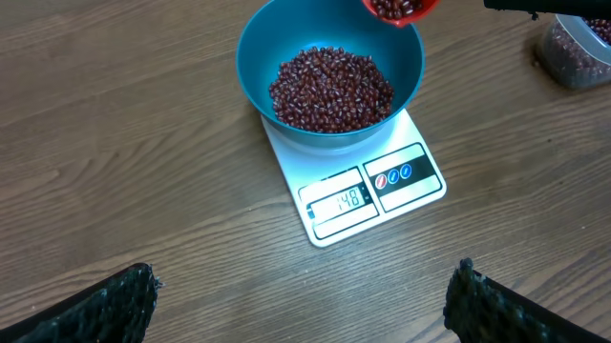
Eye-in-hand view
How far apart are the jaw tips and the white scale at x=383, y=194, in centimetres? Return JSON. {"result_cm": 23.6}
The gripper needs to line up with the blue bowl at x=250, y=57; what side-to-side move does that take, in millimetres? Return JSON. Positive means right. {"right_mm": -54}
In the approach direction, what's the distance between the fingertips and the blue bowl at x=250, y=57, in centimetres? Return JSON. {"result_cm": 24.5}
